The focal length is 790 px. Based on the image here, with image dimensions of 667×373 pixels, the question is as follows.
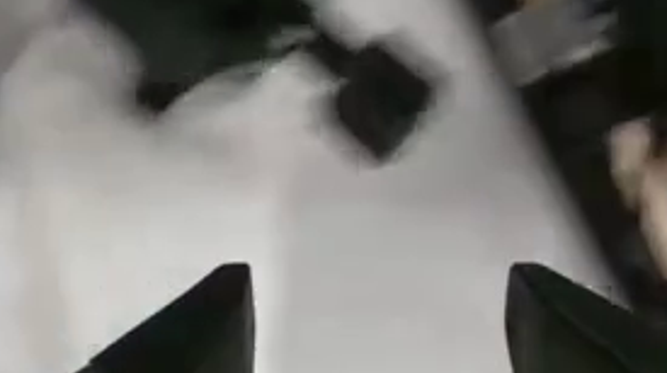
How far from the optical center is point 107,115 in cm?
34.4

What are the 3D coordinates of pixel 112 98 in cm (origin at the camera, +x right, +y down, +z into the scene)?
(-9.9, -4.0, 34.8)

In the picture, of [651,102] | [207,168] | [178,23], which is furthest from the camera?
[651,102]

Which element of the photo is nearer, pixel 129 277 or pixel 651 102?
pixel 129 277

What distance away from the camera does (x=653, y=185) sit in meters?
0.64

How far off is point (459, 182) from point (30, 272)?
0.985 feet

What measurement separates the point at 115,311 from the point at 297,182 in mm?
132

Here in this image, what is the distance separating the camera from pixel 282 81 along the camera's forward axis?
43.3cm

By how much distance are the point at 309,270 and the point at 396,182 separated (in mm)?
100

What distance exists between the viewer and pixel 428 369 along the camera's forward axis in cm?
43.8

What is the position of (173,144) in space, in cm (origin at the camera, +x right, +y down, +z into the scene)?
(-7.5, -2.0, 36.5)

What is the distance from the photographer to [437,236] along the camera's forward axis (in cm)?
48.5

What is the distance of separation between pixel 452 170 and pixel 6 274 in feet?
1.01

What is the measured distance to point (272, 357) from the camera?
0.37 metres

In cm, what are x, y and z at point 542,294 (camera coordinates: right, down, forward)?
(2.5, 1.3, 9.5)

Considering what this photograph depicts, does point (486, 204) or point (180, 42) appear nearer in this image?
point (180, 42)

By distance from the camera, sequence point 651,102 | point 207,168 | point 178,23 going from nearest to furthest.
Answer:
point 178,23, point 207,168, point 651,102

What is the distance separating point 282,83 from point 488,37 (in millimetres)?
241

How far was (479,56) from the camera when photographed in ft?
1.94

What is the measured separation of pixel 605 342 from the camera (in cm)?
8.1

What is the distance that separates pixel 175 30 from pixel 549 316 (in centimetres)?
19.5

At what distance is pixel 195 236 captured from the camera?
35.7cm
